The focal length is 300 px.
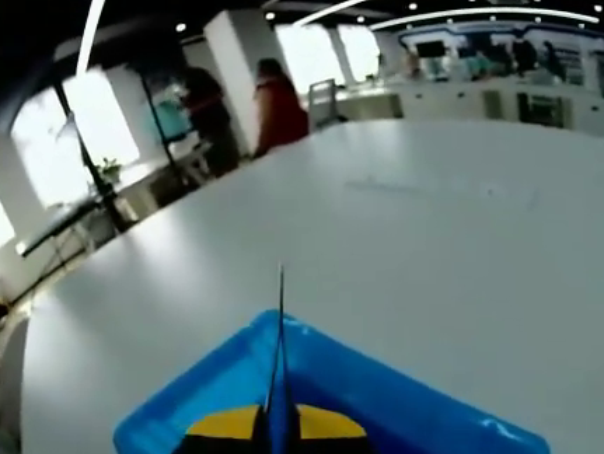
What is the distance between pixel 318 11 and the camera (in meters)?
4.216

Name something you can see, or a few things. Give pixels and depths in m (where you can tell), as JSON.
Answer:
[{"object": "container", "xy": [440, 439], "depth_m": 0.101}, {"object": "tweezers", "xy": [282, 307]}]

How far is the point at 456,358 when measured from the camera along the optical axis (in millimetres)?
164

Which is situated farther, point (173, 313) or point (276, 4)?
point (276, 4)

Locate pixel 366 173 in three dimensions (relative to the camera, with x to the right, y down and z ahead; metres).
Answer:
(0.117, -0.098, 0.525)

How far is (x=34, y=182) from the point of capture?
2664 mm

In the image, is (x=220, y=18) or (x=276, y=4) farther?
(x=276, y=4)

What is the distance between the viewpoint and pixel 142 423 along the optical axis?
11.3cm

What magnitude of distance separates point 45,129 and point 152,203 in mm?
2261

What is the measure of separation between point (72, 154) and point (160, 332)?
0.714m

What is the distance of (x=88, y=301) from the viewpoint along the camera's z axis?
369 mm

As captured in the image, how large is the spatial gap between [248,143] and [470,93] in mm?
3093

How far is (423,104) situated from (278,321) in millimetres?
2638

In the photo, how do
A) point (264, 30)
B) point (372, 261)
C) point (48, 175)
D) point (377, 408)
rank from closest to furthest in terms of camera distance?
1. point (377, 408)
2. point (372, 261)
3. point (48, 175)
4. point (264, 30)

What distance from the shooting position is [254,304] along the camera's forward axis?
0.891 ft

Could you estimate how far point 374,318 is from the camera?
21.7 centimetres

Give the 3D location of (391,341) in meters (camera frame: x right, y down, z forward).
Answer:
(0.065, 0.079, 0.194)

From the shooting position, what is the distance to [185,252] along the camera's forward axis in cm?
42.2
